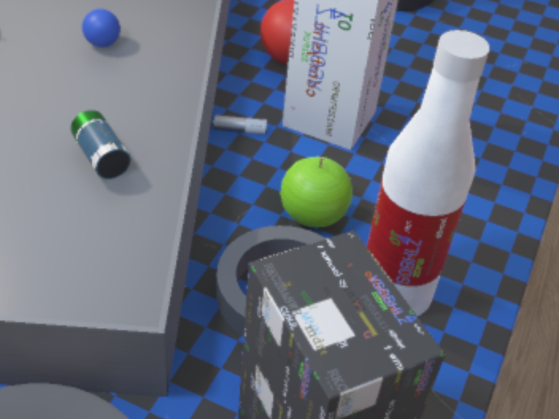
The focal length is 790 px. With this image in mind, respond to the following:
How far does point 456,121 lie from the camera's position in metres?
0.501

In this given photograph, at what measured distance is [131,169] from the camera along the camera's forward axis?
71.5 cm

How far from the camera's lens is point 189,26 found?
88.9 centimetres

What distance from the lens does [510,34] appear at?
36.74 inches

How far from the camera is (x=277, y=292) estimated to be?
1.366 ft

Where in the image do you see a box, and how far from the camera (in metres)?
[332,367], 0.386 metres

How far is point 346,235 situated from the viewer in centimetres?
45.0

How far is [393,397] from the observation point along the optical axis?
1.325 ft

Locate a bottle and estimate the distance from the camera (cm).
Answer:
[429,173], 51.8 cm

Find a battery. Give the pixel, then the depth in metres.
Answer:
[240, 124], 0.757 metres

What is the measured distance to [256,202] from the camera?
2.298 feet
